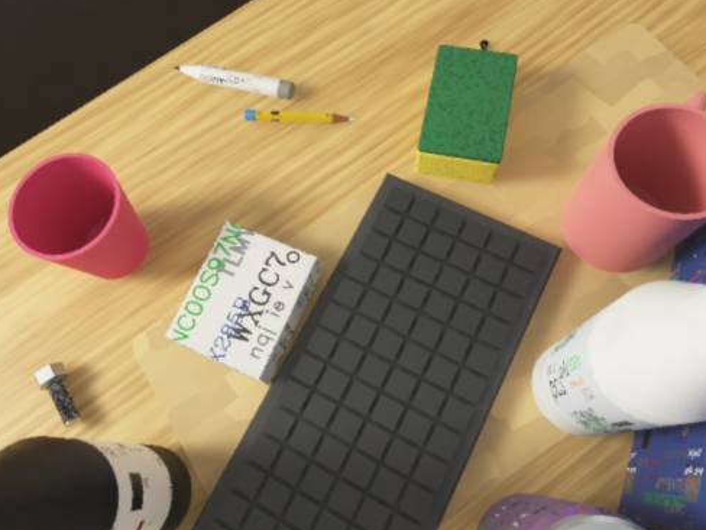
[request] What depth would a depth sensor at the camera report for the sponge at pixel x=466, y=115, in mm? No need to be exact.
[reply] ~418 millimetres
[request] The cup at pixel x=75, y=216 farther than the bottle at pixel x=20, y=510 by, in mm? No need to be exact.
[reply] ~202 millimetres
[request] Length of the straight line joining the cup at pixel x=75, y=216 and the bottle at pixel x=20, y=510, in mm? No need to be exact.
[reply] ~251 millimetres
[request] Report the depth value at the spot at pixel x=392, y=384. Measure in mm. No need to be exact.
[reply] ~387 millimetres
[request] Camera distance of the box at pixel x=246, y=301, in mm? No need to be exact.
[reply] ~393 millimetres
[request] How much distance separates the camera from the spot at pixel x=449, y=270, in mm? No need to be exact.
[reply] ~408 millimetres
